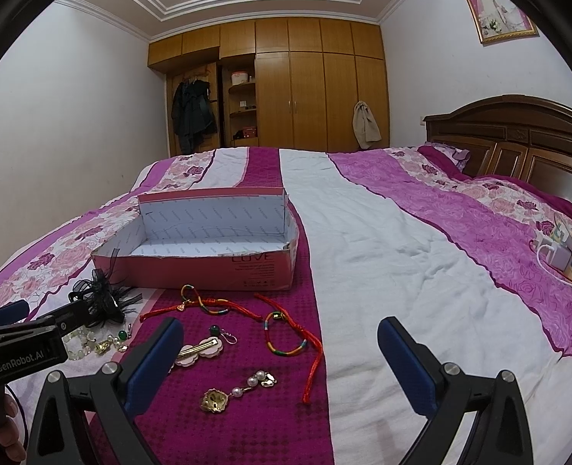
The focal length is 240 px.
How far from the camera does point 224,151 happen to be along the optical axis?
1286 millimetres

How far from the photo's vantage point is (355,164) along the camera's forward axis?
1.136 meters

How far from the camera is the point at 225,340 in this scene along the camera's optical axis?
0.593 feet

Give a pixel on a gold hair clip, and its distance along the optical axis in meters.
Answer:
[198, 348], 0.164 meters

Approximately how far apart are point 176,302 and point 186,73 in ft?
11.642

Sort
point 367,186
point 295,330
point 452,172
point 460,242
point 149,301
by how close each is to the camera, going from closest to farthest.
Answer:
point 295,330
point 149,301
point 460,242
point 367,186
point 452,172

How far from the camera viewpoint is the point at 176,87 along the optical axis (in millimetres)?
2664

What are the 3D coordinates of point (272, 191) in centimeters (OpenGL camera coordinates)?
(-2.0, 6.5, -36.7)

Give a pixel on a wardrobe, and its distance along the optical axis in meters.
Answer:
(298,93), 2.348 meters

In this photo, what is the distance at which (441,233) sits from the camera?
0.385 m

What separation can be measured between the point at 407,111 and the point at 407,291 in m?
2.516

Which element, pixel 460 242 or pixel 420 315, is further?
pixel 460 242

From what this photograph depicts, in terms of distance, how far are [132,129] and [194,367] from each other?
9.235ft

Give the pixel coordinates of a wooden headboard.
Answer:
(517, 139)

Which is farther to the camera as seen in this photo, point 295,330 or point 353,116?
point 353,116

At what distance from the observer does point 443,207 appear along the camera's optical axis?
1.835 feet

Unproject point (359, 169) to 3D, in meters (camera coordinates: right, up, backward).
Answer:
(0.363, 0.318, -1.105)

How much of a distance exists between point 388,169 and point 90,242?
4.129 ft

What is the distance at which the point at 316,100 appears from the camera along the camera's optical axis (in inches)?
93.88

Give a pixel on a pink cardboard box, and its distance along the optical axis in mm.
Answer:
(202,271), 240 mm

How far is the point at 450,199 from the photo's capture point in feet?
2.096
